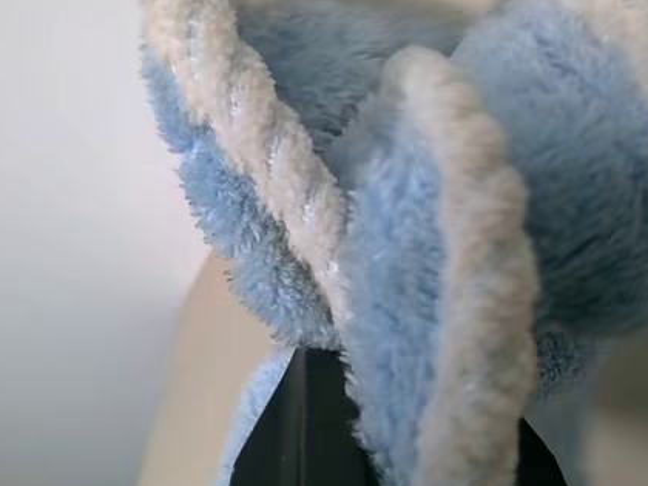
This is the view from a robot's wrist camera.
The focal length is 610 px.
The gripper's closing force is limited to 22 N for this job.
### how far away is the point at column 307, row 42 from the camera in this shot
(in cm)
8.6

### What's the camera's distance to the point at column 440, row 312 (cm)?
5.7

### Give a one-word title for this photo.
Fluffy

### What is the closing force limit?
22 N

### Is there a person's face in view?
No, there's no face in view.

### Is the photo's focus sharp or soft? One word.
Soft

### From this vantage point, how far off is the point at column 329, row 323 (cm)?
7.2

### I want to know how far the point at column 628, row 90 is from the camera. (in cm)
6.6

